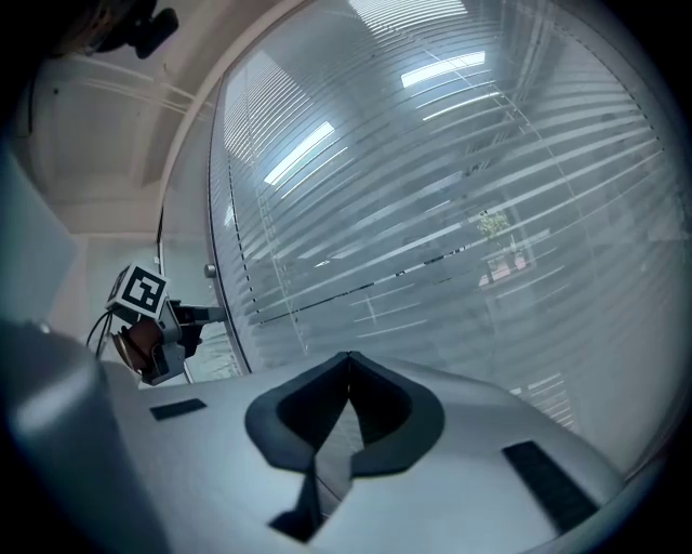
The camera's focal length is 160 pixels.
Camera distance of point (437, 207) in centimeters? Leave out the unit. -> 12.2
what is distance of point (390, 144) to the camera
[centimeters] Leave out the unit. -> 13.5
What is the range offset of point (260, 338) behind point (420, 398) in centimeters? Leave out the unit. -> 18.6
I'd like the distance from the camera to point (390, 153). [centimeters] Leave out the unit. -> 13.5
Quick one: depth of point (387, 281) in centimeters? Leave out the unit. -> 14.5
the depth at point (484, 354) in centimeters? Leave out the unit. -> 10.8
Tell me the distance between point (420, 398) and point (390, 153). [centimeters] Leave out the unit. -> 18.9
